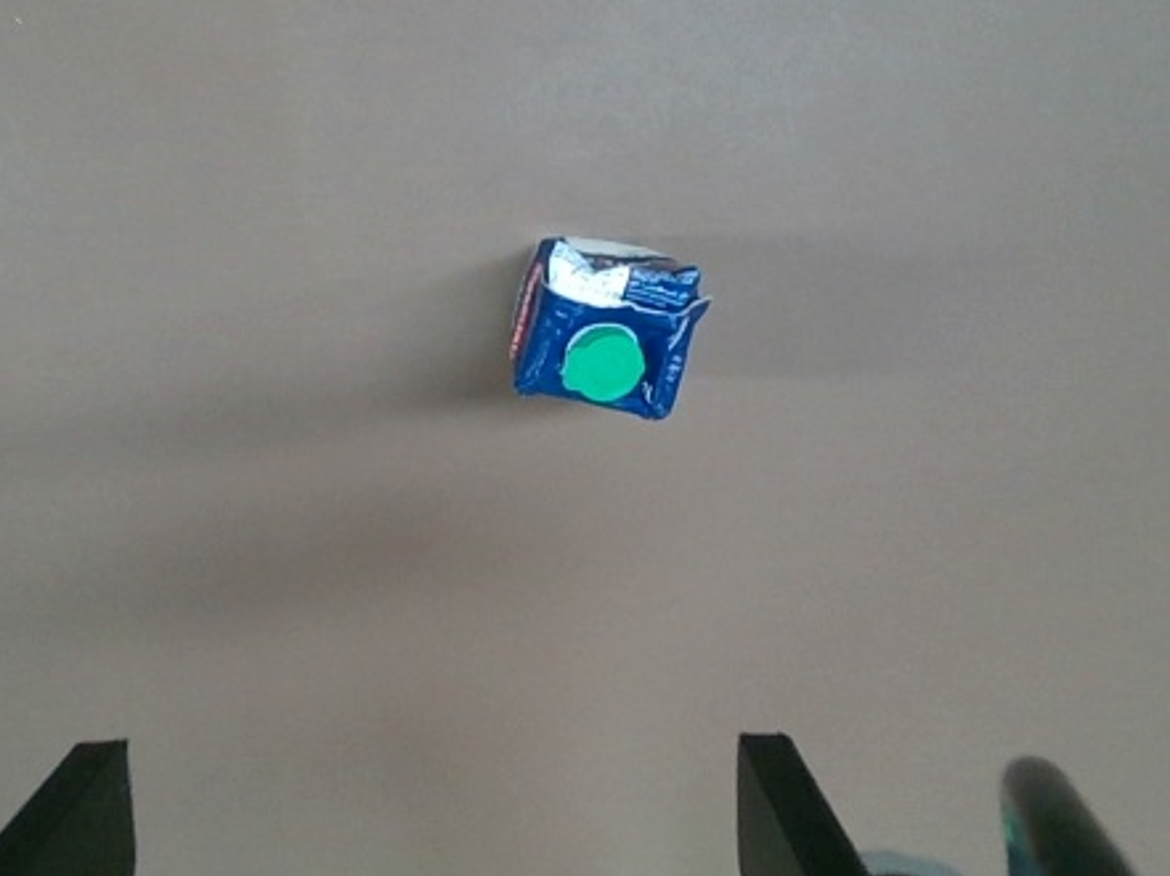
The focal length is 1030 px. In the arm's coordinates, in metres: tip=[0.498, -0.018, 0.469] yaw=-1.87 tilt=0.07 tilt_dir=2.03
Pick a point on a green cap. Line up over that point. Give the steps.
Green cap: pixel (606, 359)
Spot straight below the gripper: (514, 351)
Offset right in the picture ≈ 0.044 m
Offset up in the picture ≈ 0.023 m
Picture right, in the arm's axes = (cos(yaw), sin(yaw)) = (cos(-1.87), sin(-1.87)) = (-0.295, -0.956)
Picture up, in the arm's axes = (-sin(yaw), cos(yaw)) = (0.956, -0.295)
Move = offset right × picture right + offset up × picture up = 0.044 × (-0.295, -0.956) + 0.023 × (0.956, -0.295) = (0.009, -0.049) m
New position = tip + move = (0.498, -0.018) + (0.009, -0.049) = (0.507, -0.067) m
Distance to move = √(0.009² + (-0.049)²) = 0.050 m
Lined up before the move (within 0.02 m)? 0.050 ≥ 0.02, so no
